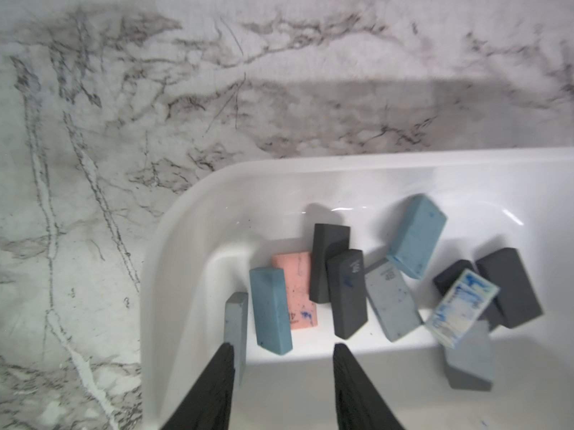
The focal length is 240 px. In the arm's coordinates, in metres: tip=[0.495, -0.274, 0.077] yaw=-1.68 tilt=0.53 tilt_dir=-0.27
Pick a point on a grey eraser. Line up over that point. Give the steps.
Grey eraser: at (236, 324)
Spot straight below the gripper: (273, 321)
Offset right in the picture ≈ -0.021 m
Offset up in the picture ≈ -0.004 m
Picture right, in the arm's axes = (cos(yaw), sin(yaw)) = (cos(-1.68), sin(-1.68)) = (-0.109, -0.994)
Picture up, in the arm's axes = (-sin(yaw), cos(yaw)) = (0.994, -0.109)
Move = offset right × picture right + offset up × picture up = -0.021 × (-0.109, -0.994) + (-0.004) × (0.994, -0.109) = (-0.002, 0.021) m
Goal = tip + move = (0.495, -0.274) + (-0.002, 0.021) = (0.493, -0.253) m
Length of the move = √((-0.002)² + 0.021²) = 0.021 m
Lined up already (within 0.02 m)? 0.021 ≥ 0.02, so no
